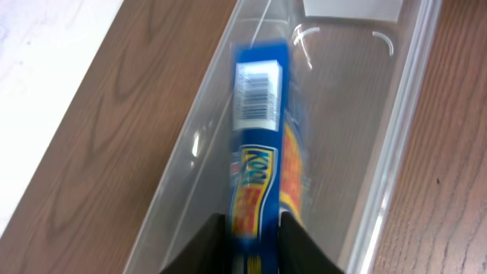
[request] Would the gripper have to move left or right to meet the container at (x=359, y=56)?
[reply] The container at (x=359, y=56)? right.
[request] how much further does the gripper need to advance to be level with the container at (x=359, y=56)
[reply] Looks like 189 millimeters.
